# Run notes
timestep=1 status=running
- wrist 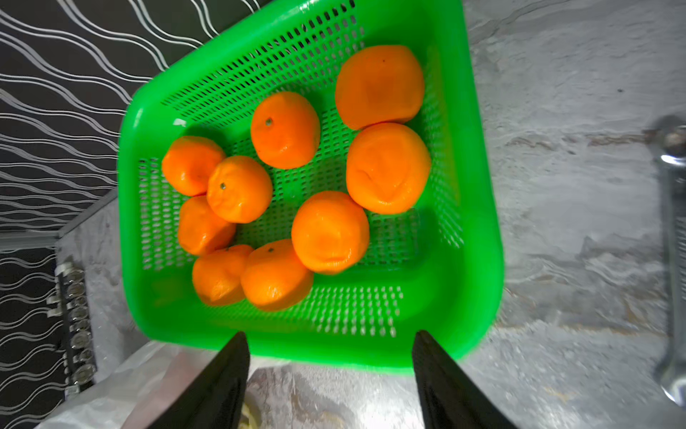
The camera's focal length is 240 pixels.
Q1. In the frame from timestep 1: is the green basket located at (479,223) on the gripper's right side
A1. Yep.

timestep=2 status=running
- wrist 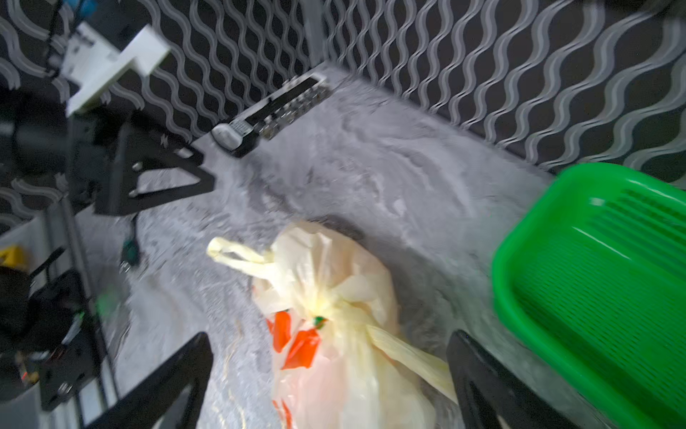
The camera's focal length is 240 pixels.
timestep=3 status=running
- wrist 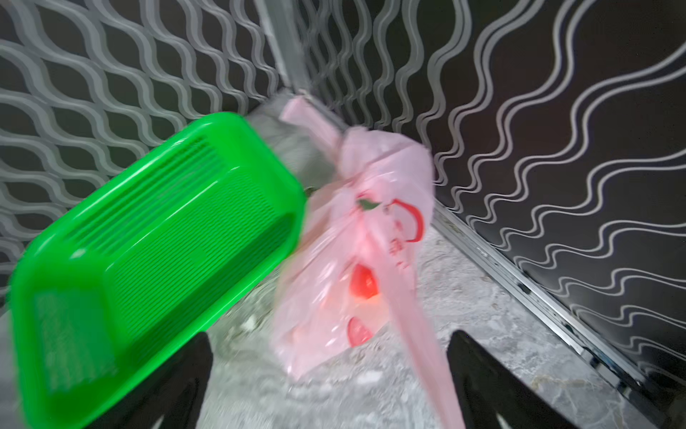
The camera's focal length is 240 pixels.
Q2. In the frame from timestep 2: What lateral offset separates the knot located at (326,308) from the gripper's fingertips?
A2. Probably 0.7cm to the left.

